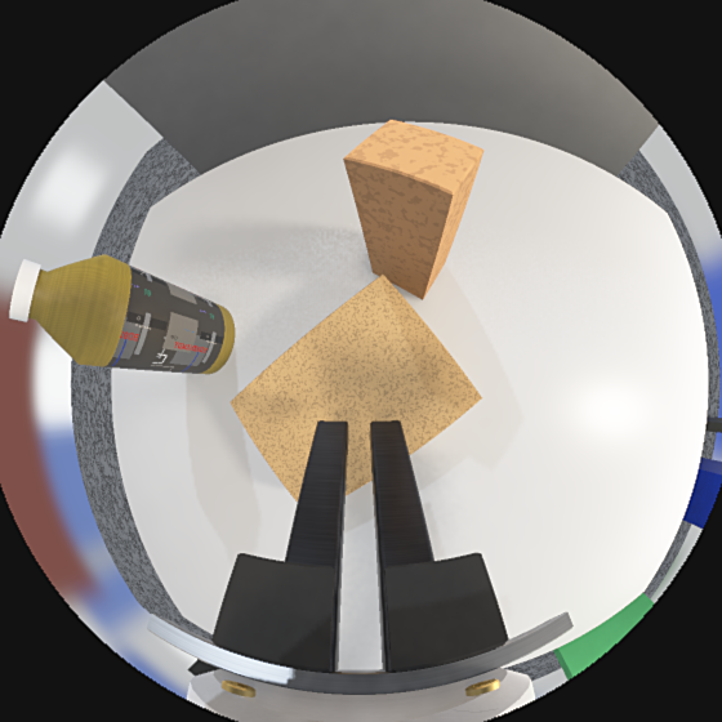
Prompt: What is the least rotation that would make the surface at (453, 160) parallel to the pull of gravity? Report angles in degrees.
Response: 90 deg

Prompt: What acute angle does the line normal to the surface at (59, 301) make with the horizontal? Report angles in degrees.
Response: 30 deg

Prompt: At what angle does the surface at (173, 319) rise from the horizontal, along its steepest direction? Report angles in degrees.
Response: 90 deg

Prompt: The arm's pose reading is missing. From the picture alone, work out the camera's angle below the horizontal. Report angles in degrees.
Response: 80 deg

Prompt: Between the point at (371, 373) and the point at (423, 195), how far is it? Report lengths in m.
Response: 0.095m

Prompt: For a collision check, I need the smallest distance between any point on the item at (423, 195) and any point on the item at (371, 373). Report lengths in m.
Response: 0.009m

